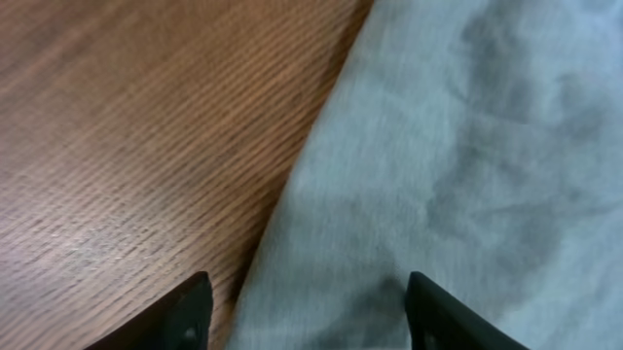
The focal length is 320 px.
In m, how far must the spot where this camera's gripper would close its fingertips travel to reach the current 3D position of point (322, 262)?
0.01

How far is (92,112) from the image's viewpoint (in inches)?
3.84

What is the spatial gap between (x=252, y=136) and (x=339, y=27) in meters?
0.05

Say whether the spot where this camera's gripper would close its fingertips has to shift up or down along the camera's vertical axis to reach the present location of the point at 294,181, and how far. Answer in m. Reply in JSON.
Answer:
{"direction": "up", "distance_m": 0.032}

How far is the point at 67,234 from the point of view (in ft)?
0.33

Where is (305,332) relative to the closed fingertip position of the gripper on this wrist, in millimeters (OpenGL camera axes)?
(-1, -17, -6)

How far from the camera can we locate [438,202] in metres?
0.11

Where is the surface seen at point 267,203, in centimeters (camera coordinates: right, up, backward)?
(-1.5, -0.9, -10.7)

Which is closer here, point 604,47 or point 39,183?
point 39,183

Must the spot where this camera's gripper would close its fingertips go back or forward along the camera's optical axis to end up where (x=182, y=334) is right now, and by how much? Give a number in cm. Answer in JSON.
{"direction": "back", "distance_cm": 2.0}

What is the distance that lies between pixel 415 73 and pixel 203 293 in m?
0.10

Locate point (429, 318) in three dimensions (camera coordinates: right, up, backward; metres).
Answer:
(0.029, -0.035, -0.078)

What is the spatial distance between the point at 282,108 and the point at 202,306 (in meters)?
0.07

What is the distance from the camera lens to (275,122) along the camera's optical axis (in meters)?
0.11

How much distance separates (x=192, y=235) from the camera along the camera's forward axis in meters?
0.10

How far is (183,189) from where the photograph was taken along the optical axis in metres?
0.10

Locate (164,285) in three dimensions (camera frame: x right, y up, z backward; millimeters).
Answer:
(-49, -37, -105)

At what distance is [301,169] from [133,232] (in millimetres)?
58

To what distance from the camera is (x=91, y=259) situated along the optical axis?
10.1 centimetres

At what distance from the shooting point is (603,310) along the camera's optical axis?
0.12 m

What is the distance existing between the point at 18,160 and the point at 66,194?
17 millimetres

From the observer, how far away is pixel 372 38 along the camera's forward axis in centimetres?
10.6

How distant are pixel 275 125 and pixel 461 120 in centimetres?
6.5
